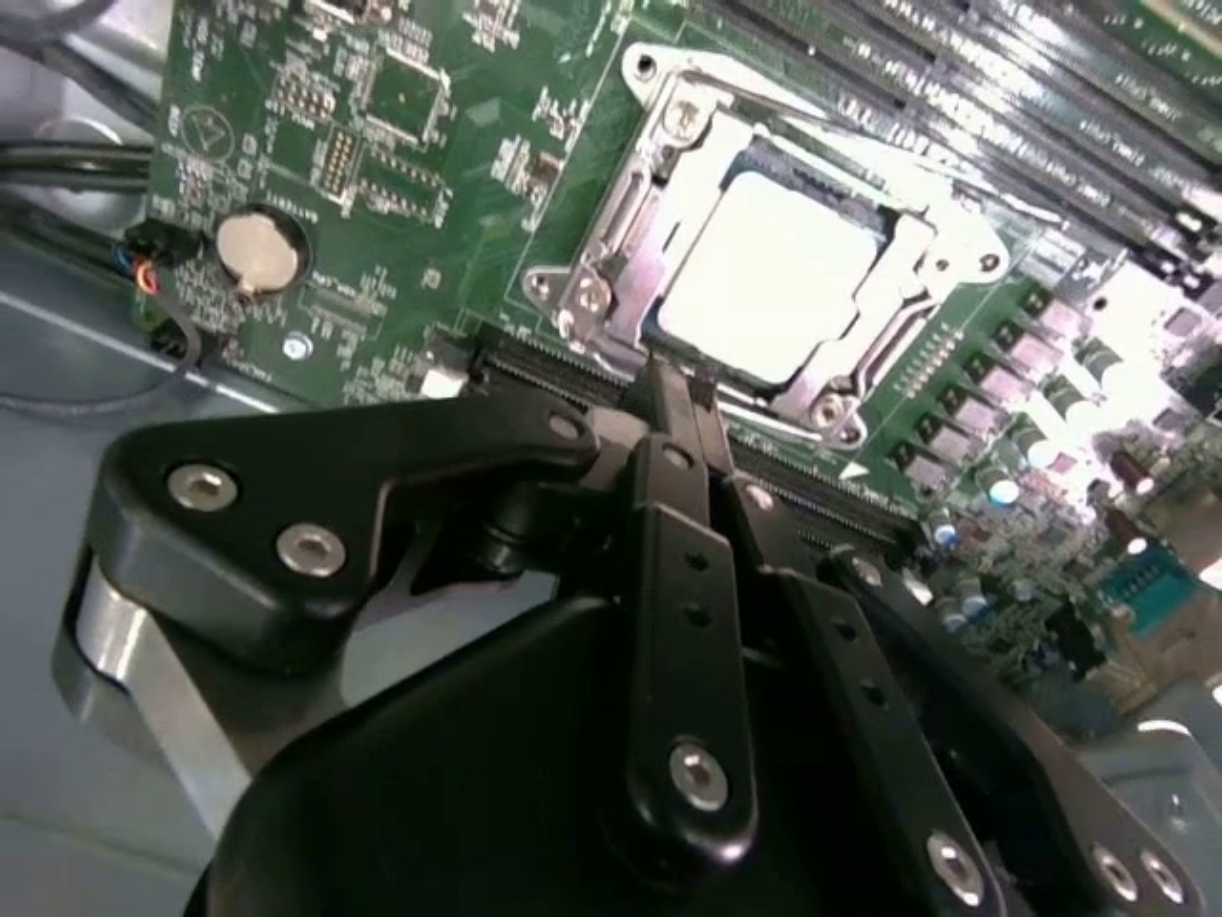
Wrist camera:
[request] Compute the depth of the cpu @ 772,279 in camera coordinates.
A) 68.2 cm B) 35.0 cm C) 133.3 cm D) 17.9 cm
[reply] D) 17.9 cm
[request] Looking at the picture, what's the actual width of the cpu @ 772,279?
A) 20.2 cm B) 2.0 cm C) 9.4 cm D) 4.4 cm
[reply] D) 4.4 cm
